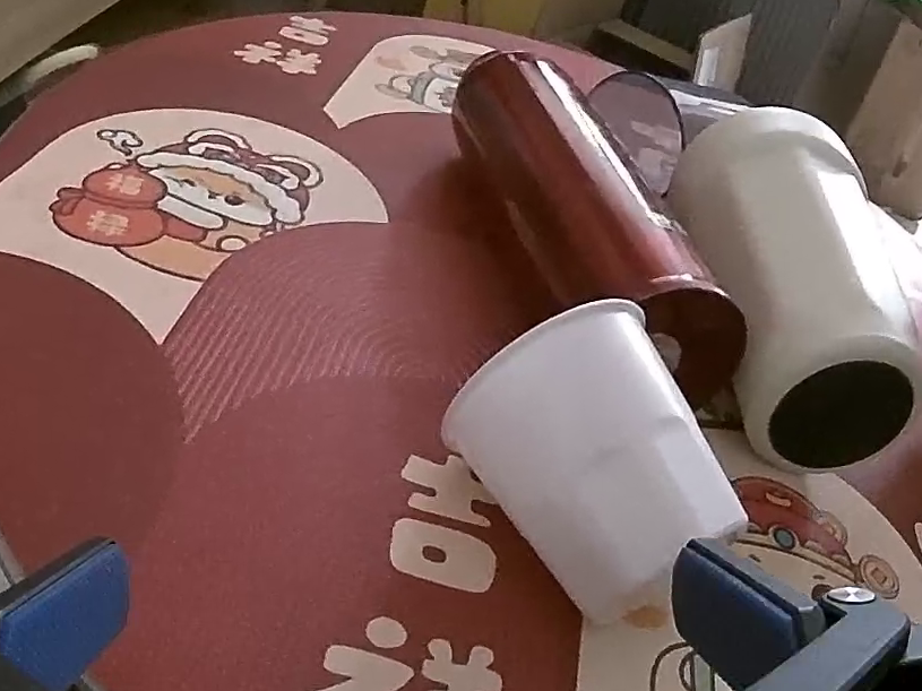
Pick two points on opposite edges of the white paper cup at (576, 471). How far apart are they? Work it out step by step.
True span: about 5.2 cm
Edges: (511, 520), (680, 395)
Span in the image = sqrt((680 - 511)^2 + (520 - 395)^2) = 210 px
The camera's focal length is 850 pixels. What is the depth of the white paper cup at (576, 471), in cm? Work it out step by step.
Distance from the camera = focal length * true span / span in the image = 850 * 5.2 / 210 = 21.0 cm
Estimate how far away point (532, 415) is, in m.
0.196
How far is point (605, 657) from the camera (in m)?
0.201
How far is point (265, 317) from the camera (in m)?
0.268
